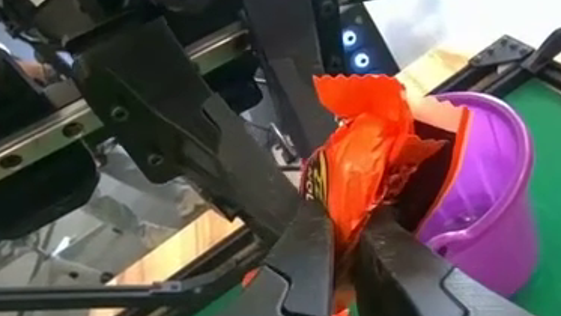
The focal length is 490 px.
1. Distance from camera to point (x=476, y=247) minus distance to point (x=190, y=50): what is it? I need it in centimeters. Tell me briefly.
Something like 16.8 cm.
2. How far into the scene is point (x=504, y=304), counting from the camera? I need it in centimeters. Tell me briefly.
Close to 6.3 cm.
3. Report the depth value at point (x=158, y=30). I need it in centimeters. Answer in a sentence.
I'd estimate 13.4 cm.
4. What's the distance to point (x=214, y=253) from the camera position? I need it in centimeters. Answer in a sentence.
It's about 67.4 cm away.
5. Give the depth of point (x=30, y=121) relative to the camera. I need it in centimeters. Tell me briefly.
Roughly 15.1 cm from the viewpoint.
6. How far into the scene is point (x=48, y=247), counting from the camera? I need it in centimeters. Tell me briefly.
Maybe 307.1 cm.
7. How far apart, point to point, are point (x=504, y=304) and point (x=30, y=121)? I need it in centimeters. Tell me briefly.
14.0 cm or so.
